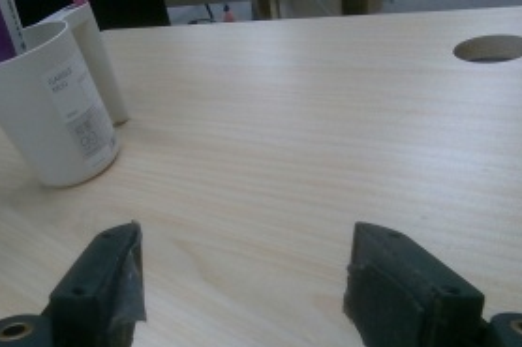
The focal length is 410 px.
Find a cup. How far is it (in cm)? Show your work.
Location: (34, 89)
Endpoints: (18, 55), (77, 182)
Size in pixels = sqrt((77 - 18)^2 + (182 - 55)^2) = 140 px
True size ≈ 9.3 cm
Depth = focal length * true size / size in pixels = 410 * 9.3 / 140 = 27.2 cm
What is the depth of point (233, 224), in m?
0.232
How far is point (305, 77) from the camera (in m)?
0.341
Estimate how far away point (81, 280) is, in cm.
7.3
